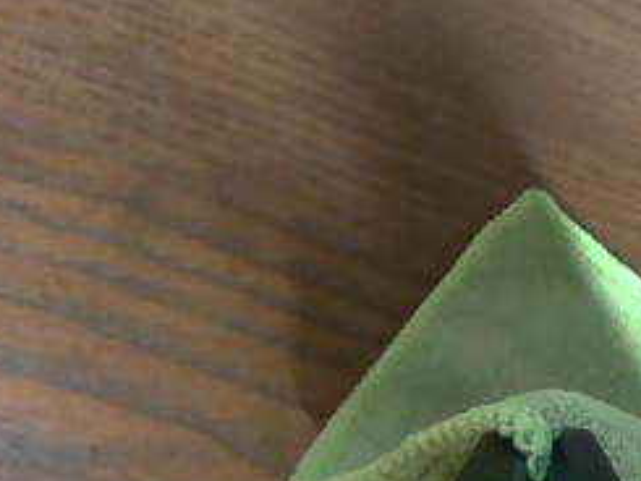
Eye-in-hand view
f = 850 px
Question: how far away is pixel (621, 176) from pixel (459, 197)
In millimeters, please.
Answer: 66 millimeters

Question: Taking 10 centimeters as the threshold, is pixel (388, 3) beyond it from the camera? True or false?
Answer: True

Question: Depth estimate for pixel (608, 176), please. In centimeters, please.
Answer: 29.7 centimeters

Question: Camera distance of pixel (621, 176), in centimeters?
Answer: 29.8 centimeters

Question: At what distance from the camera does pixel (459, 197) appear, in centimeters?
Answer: 28.1 centimeters

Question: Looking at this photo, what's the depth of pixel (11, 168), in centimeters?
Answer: 25.2 centimeters

